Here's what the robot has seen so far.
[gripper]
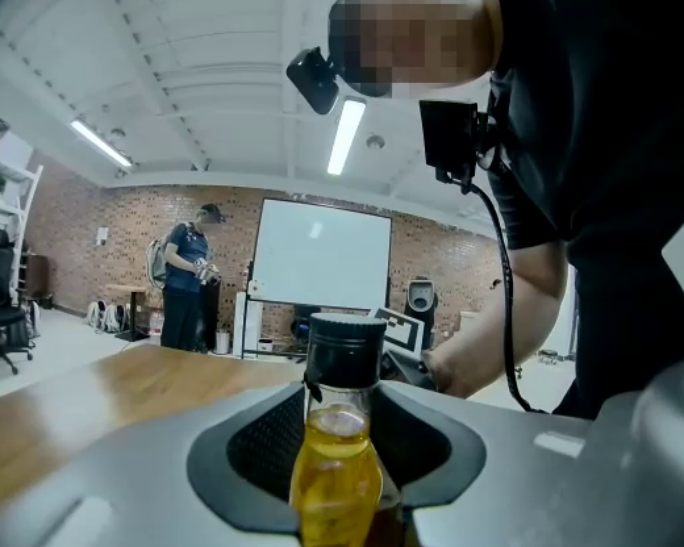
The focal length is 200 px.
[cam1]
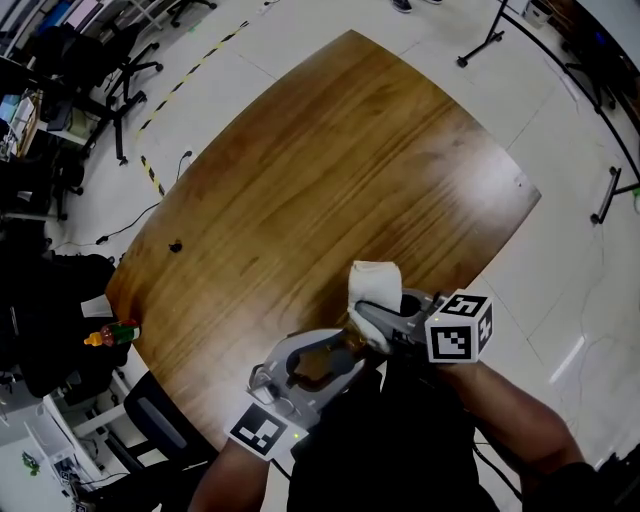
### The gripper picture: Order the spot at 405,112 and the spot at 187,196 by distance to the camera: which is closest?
The spot at 405,112

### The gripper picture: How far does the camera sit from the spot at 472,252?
Roughly 12 ft

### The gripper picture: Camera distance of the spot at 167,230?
Roughly 8 ft

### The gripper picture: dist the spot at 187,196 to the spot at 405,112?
Roughly 11 ft

